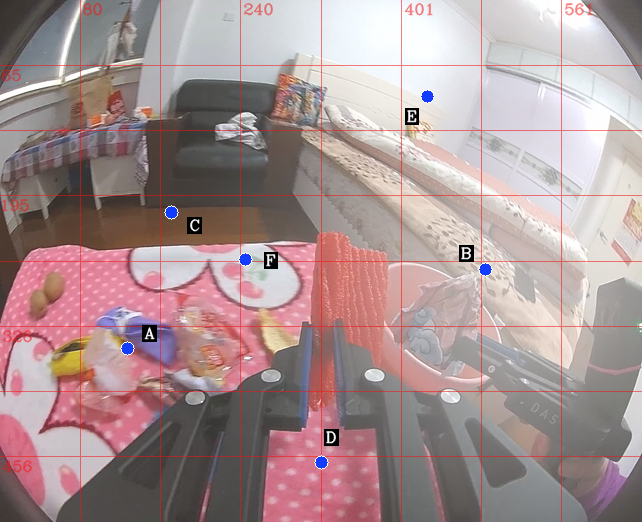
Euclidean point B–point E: 242.2 cm
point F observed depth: 33.5 cm
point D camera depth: 16.2 cm
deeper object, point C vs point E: point E
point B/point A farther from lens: point B
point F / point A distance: 19.9 cm
